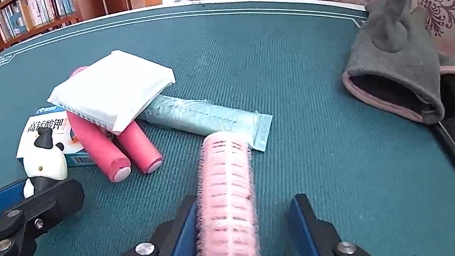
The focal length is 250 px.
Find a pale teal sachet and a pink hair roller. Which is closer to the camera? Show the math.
Pale teal sachet: pixel (209, 117), depth ~ 15.5 cm
Pink hair roller: pixel (227, 205), depth ~ 10.4 cm
Comparison: 10.4 < 15.5
Answer: pink hair roller
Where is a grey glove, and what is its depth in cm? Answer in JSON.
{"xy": [394, 65], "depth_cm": 16.5}
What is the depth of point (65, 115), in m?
0.149
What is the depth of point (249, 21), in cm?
26.3
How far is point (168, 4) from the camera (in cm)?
31.2
